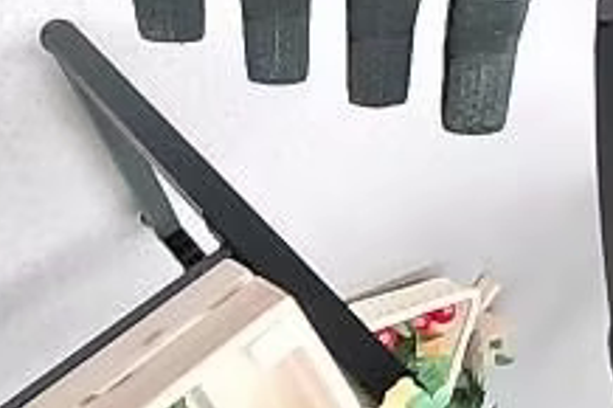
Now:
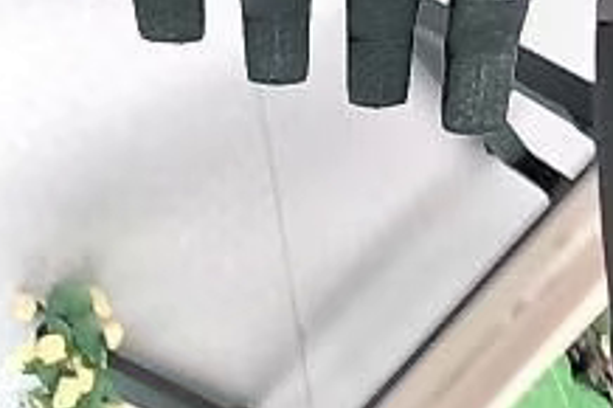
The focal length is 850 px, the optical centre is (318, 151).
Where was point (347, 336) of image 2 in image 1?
out of view
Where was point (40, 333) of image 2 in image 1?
out of view
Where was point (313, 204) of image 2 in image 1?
out of view
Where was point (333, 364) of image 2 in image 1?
out of view
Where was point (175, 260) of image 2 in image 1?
out of view
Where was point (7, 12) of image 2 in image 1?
out of view
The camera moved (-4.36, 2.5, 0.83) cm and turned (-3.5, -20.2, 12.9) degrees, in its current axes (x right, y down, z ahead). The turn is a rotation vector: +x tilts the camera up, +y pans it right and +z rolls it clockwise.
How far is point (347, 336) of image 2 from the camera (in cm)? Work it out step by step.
Same point in image 1: out of view, so can't triangulate
Depth by eye ≈ 95.9 cm
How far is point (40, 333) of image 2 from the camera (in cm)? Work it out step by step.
Same point in image 1: out of view, so can't triangulate
Depth by eye ≈ 72.9 cm
